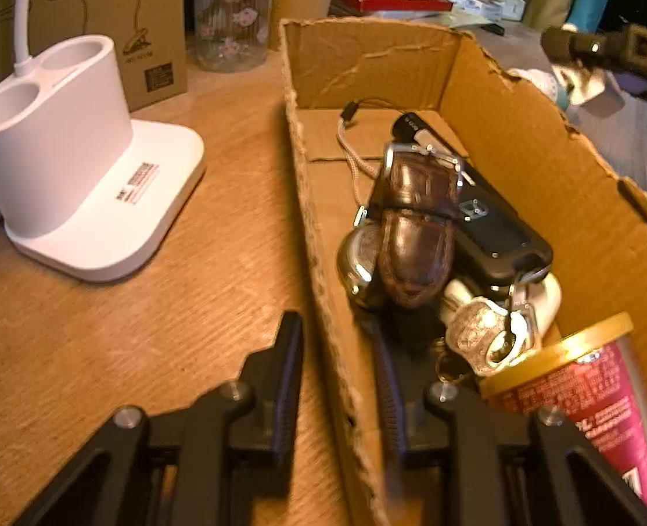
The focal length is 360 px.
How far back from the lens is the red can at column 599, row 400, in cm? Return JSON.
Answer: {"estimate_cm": 7.1}
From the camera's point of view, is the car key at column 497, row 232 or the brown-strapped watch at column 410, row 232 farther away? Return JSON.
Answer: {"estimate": "car key"}
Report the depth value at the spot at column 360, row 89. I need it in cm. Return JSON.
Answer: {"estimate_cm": 21.3}
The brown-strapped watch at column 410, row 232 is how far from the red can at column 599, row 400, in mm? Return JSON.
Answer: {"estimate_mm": 74}
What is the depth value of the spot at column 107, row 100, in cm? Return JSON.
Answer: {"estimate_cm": 13.8}
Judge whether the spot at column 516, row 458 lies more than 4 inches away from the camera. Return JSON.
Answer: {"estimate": false}
